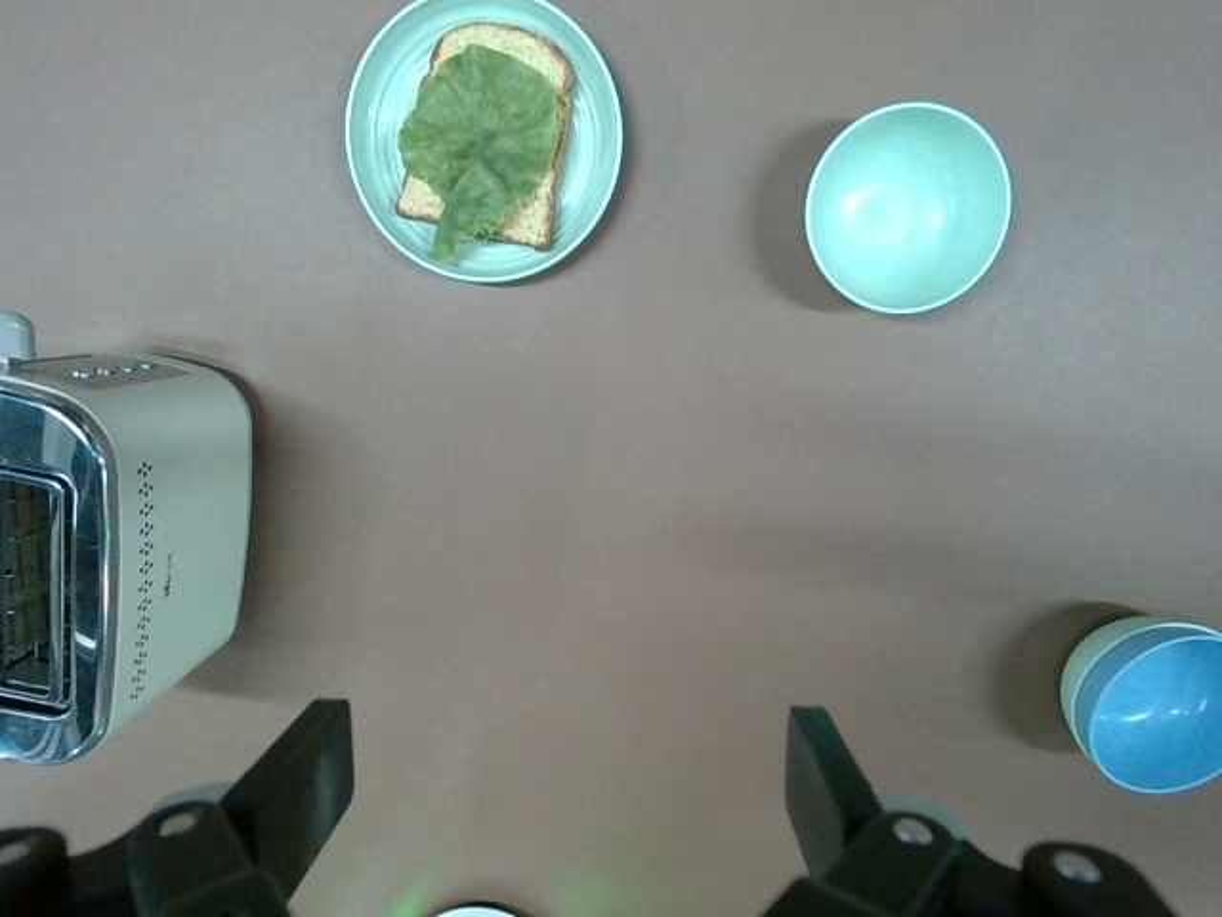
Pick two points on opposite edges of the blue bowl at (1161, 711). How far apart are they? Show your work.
Physical size ≈ 13.4 cm
Edge pixels: (1140, 616), (1140, 791)
Size in pixels = 791 - 616 = 175 px
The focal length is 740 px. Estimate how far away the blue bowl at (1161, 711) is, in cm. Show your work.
Depth = focal length × physical size / size in pixels = 740 × 13.4 / 175 = 56.7 cm
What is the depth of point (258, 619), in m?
0.642
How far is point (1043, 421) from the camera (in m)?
0.571
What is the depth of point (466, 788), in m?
0.667
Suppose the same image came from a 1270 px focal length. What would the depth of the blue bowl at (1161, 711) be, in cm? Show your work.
Depth = focal length × physical size / size in pixels = 1270 × 13.4 / 175 = 97.2 cm
